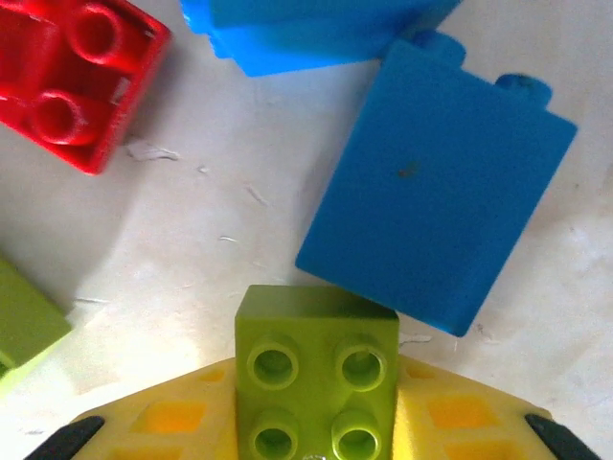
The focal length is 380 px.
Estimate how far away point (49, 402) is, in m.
0.103
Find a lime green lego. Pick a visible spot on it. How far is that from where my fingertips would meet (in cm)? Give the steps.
Where the fingertips would meet: pixel (309, 376), depth ≈ 9.3 cm
Lime green lego: pixel (318, 347), depth ≈ 7.1 cm
Forward = object depth − fingertip depth = 7.1 − 9.3 = -2.2 cm
Right of the fingertips ≈ 0.2 cm
Down from the fingertips ≈ -1.4 cm
Straight-line distance = √(forward² + right² + down²) = √((-2.2)² + 0.2² + (-1.4)²) = 2.6 cm
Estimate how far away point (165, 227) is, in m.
0.093
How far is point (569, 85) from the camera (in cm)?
8.5
